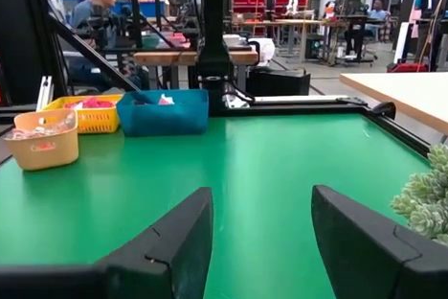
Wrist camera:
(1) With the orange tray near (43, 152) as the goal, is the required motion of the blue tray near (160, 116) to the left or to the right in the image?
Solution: left
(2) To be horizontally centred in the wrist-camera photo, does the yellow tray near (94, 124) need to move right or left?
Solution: right
